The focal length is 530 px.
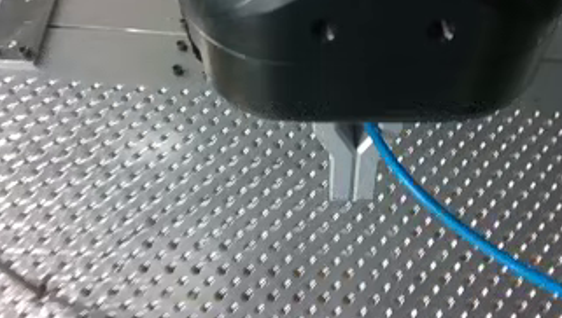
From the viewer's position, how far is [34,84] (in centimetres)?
50.2

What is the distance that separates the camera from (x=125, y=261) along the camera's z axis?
428 mm

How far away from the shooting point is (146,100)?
502 mm

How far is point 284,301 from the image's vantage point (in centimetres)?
41.6

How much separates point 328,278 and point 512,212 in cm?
17.5

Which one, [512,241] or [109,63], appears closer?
[512,241]

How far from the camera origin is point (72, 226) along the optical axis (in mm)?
439

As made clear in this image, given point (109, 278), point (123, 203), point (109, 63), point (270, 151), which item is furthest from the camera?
point (109, 63)

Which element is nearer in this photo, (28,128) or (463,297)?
(463,297)

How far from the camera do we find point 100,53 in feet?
1.716

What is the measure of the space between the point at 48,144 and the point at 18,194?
0.050 m

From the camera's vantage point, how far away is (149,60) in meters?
0.521

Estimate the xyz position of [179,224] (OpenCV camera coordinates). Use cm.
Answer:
(-8.3, 5.4, 44.2)

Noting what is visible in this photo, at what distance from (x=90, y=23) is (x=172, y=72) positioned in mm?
102

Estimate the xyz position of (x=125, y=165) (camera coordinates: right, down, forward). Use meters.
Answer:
(-0.134, 0.005, 0.469)

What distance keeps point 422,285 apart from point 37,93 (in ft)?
1.250

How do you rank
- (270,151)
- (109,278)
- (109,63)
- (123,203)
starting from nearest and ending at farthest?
(109,278) < (123,203) < (270,151) < (109,63)

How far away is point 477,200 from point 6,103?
427 millimetres

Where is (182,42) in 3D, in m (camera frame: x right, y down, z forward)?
(-0.096, -0.114, 0.529)

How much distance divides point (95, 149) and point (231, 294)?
17.6 centimetres

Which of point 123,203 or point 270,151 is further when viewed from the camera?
point 270,151

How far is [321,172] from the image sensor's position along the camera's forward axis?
0.469 metres

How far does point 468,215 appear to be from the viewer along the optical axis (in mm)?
454
